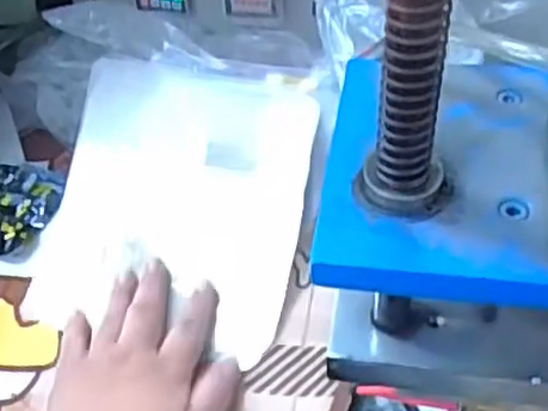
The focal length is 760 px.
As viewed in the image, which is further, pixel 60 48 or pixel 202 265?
pixel 60 48

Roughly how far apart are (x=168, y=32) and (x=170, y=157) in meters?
0.104

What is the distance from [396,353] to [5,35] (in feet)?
1.711

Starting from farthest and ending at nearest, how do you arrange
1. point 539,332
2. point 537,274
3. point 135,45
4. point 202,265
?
point 135,45 > point 202,265 > point 539,332 > point 537,274

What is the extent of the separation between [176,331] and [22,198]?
19.7 cm

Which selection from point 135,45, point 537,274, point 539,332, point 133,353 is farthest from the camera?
point 135,45

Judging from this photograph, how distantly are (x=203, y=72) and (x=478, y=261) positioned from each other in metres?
0.395

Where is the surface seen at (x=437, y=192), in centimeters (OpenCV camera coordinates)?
(6.0, -0.5, 28.1)

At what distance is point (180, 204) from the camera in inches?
22.91

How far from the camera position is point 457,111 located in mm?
312

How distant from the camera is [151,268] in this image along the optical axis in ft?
1.789

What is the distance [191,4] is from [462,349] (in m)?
0.421

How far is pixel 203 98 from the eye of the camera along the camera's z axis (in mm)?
608

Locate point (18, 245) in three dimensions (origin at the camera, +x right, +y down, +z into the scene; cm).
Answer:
(-19.6, 3.1, 58.8)

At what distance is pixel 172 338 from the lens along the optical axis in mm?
499

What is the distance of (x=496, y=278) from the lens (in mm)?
256

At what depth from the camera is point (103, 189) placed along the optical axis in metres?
0.588

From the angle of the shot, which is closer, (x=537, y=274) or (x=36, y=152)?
(x=537, y=274)

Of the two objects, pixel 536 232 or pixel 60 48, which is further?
pixel 60 48

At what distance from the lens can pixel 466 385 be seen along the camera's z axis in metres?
0.335

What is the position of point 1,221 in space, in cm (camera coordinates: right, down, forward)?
(-21.2, 1.3, 59.7)

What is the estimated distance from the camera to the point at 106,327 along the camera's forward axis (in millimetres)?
512

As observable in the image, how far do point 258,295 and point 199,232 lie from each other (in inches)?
2.73
